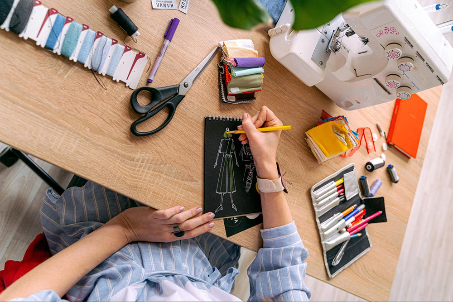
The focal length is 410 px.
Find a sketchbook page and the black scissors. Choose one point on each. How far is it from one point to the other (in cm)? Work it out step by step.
Sketchbook page: pixel (228, 171), depth ≈ 84.3 cm
Black scissors: pixel (166, 97), depth ≈ 77.7 cm
Offset across the image ≈ 18.5 cm
Depth offset = 84.3 − 77.7 = 6.6 cm
Straight-line distance = √(offset across the image² + depth offset²) = √(18.5² + 6.6²) = 19.6 cm
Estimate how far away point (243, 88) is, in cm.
84.3
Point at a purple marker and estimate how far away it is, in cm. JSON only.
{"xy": [164, 47], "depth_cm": 77.5}
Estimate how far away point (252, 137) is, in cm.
83.8
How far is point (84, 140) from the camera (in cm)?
72.1
